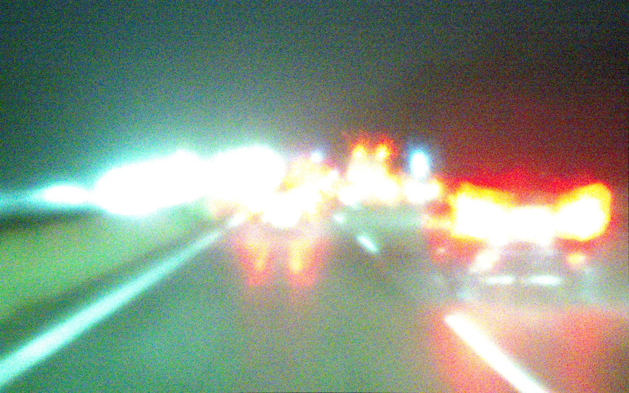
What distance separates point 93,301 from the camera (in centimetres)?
1328

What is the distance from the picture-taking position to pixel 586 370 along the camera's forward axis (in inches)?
367

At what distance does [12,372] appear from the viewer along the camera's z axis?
8989mm

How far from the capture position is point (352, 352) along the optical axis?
9949mm

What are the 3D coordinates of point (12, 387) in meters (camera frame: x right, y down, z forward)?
(-2.24, 1.45, 8.38)

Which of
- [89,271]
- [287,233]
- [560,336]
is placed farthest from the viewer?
[287,233]

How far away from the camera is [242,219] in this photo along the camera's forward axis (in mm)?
28469

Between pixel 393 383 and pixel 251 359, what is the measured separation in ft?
5.46

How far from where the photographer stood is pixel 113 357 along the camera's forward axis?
9667 millimetres

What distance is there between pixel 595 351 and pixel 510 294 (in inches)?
117

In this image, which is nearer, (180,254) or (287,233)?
(180,254)

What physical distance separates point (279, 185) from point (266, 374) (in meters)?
19.8

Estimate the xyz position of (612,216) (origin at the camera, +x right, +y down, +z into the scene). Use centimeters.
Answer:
(346, 28, 1293)

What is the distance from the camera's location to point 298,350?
1023 cm

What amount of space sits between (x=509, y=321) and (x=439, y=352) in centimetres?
234

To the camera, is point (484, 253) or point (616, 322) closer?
point (616, 322)

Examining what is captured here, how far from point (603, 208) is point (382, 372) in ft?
16.7

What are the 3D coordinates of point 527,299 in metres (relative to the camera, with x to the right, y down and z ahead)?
(2.49, 1.23, 13.03)

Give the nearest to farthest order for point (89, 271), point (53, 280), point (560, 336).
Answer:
1. point (560, 336)
2. point (53, 280)
3. point (89, 271)

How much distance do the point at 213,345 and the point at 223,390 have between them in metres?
2.30

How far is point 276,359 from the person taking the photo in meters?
9.64

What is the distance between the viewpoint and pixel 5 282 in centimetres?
1249

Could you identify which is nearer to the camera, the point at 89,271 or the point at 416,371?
the point at 416,371
